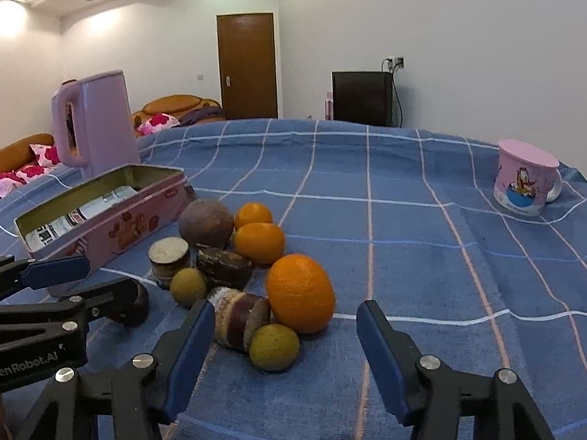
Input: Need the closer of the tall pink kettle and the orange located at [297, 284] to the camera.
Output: the orange
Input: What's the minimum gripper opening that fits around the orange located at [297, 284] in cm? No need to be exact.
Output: roughly 4 centimetres
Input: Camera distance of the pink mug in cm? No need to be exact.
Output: roughly 27 centimetres
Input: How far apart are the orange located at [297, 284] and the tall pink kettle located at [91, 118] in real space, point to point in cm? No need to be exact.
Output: roughly 52 centimetres
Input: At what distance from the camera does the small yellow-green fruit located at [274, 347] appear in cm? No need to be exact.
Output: roughly 14 centimetres
